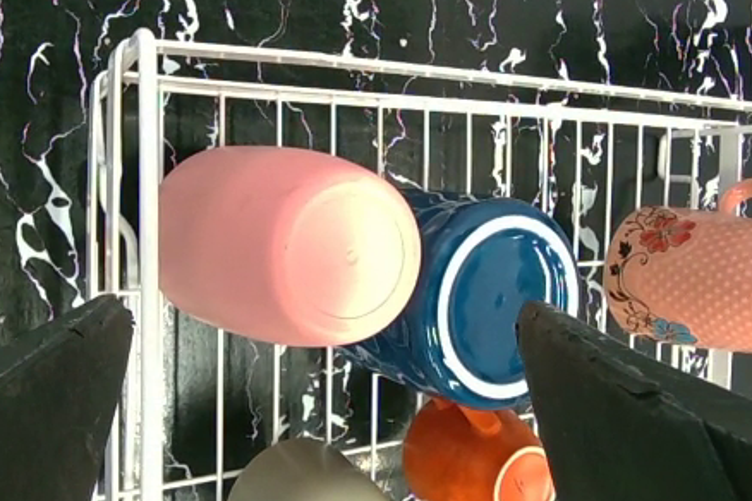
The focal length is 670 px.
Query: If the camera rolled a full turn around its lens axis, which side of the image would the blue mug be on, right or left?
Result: right
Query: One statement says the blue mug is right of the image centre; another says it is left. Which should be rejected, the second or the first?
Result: the second
